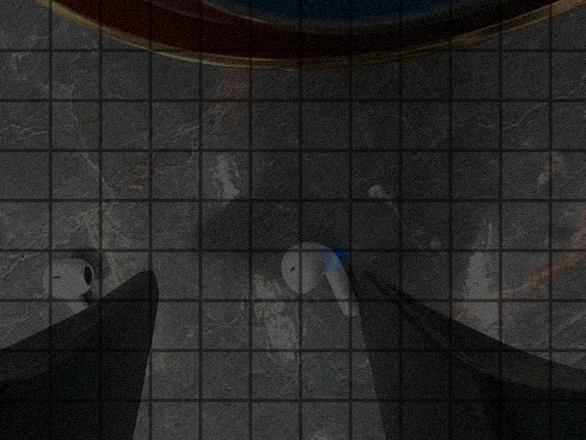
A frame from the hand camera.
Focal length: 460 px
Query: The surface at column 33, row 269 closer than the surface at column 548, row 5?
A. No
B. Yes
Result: A
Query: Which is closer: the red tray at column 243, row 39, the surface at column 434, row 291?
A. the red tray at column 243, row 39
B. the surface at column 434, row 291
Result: A
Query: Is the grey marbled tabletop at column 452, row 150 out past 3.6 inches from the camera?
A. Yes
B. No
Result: A
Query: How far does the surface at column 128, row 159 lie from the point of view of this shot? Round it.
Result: 6 inches
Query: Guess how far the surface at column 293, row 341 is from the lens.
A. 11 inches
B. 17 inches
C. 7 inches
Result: C
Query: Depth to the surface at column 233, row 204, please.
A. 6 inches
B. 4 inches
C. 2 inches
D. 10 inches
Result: A
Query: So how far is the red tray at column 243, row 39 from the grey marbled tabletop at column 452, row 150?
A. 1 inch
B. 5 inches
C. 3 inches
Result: C
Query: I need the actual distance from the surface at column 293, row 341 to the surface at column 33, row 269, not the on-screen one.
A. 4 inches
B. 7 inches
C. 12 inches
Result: A
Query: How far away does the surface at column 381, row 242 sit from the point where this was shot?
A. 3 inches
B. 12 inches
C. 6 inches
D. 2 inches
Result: C
